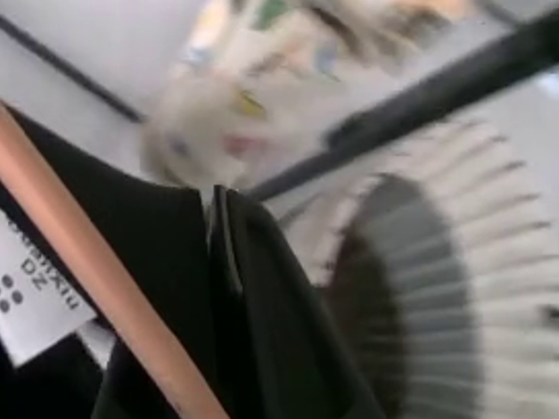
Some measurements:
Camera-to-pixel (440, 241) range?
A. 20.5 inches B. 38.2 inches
B
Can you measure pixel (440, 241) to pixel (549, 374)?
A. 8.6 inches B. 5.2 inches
A
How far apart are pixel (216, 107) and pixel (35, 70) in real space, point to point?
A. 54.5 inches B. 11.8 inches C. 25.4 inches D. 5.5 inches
C
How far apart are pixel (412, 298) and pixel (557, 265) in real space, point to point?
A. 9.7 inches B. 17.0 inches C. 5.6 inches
A
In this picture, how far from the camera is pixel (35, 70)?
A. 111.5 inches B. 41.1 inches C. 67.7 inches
B
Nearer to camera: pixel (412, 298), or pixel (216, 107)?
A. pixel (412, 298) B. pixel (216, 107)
B
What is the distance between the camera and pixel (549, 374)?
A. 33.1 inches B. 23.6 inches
A
